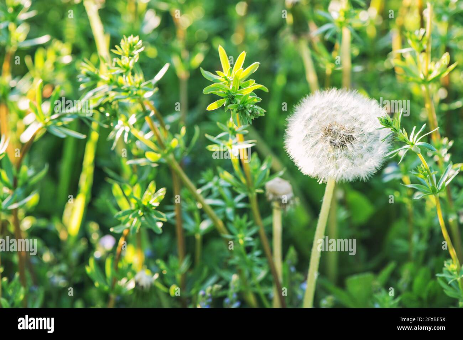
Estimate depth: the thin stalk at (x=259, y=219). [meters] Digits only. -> 0.366
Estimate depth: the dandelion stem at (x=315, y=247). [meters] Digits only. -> 0.346
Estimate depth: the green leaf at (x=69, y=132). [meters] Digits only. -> 0.356
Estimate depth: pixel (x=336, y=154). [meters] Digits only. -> 0.326
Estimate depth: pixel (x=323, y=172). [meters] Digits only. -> 0.325
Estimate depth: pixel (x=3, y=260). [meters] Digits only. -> 0.432
